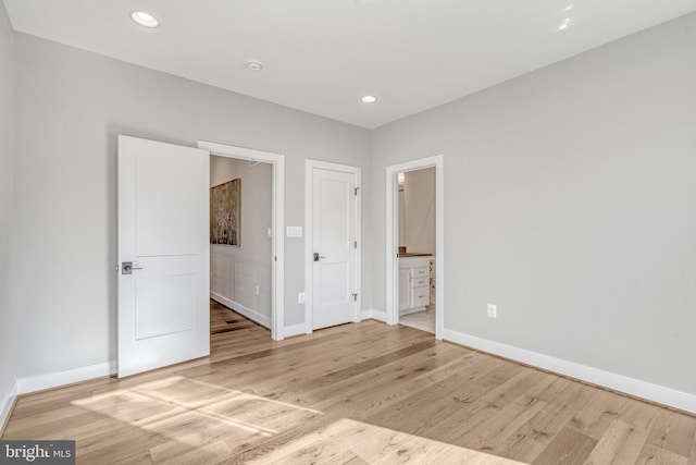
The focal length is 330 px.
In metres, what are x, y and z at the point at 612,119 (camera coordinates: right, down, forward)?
(2.05, -0.87, 2.57)

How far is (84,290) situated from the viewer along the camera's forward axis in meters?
2.68

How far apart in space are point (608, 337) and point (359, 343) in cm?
221

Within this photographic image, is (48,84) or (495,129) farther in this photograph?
(495,129)

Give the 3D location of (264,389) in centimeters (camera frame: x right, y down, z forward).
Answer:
(-64, 121, 255)

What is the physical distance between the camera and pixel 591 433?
6.55 ft

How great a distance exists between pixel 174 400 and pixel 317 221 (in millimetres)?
2363

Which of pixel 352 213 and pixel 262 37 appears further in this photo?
pixel 352 213

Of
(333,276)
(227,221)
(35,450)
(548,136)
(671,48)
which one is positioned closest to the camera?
(35,450)

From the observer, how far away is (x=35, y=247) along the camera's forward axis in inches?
98.3

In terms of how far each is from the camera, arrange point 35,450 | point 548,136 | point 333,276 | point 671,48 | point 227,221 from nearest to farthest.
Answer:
1. point 35,450
2. point 671,48
3. point 548,136
4. point 333,276
5. point 227,221

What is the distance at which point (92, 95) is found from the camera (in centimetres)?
273

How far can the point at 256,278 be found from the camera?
4.47 m

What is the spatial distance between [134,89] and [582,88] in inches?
149

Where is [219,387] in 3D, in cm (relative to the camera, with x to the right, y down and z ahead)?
(-101, 121, 259)

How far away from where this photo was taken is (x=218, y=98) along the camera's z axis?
11.1ft

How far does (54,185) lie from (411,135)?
3.54 m

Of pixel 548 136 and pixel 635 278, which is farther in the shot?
pixel 548 136

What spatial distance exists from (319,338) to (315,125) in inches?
101

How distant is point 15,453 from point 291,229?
2695mm

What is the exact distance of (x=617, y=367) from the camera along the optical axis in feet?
8.31

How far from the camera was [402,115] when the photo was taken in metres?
4.16

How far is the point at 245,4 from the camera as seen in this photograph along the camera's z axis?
217 cm
